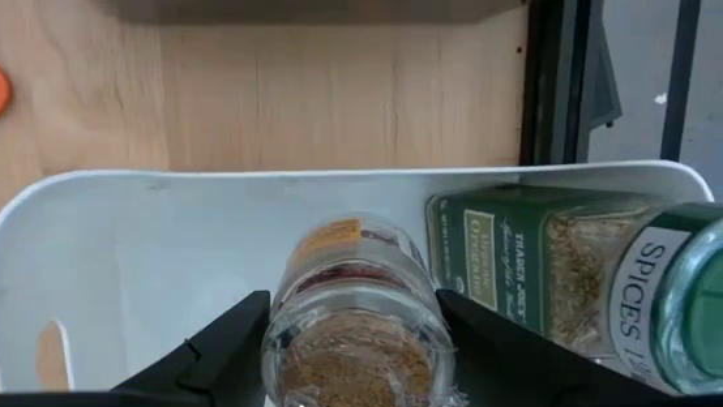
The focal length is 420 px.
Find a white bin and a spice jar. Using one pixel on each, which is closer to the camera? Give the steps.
White bin: pixel (137, 245), depth ≈ 17.1 cm
Spice jar: pixel (355, 339), depth ≈ 8.0 cm
Compare the depths: 8.0 < 17.1
Answer: spice jar
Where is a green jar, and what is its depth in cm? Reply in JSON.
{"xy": [516, 264], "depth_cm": 12.7}
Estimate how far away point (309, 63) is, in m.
0.177
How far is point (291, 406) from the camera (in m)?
0.083
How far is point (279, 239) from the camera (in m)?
0.183
